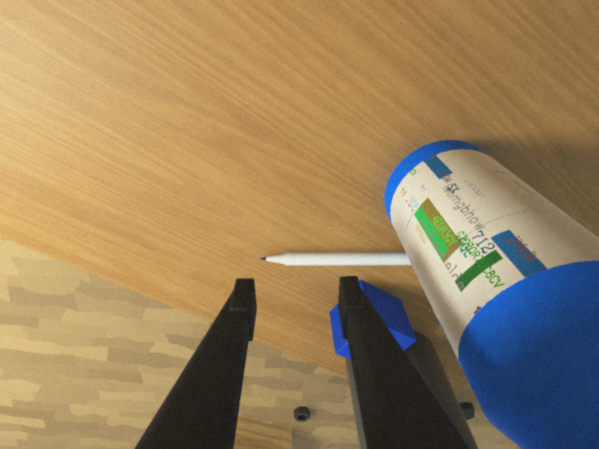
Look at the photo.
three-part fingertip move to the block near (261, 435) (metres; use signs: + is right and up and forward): (-0.03, -0.23, +0.08)
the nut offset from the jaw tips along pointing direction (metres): 0.09
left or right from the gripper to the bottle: right
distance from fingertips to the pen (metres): 0.09
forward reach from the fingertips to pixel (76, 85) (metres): 0.08
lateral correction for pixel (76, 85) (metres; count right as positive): -0.11
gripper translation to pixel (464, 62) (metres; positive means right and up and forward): (+0.08, +0.08, +0.08)
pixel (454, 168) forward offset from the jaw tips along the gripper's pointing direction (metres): 0.05
